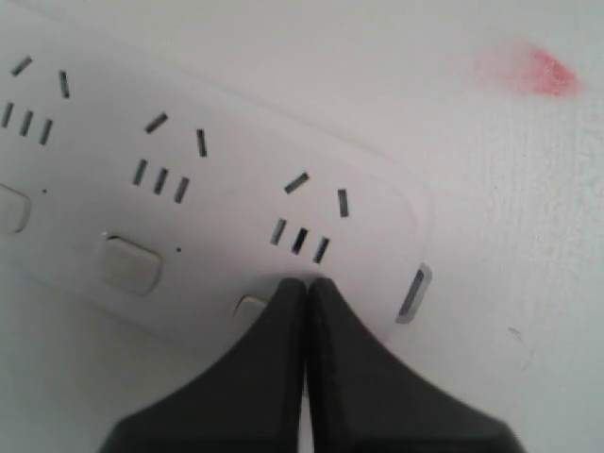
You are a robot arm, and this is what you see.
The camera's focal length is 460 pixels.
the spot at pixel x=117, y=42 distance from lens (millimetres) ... 128
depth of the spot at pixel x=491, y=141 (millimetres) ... 129
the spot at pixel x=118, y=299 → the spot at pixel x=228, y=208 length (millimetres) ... 41
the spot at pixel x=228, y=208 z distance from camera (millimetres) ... 124
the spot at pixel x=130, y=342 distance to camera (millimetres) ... 143
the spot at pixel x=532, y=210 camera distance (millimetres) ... 130
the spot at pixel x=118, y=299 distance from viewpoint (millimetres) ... 130
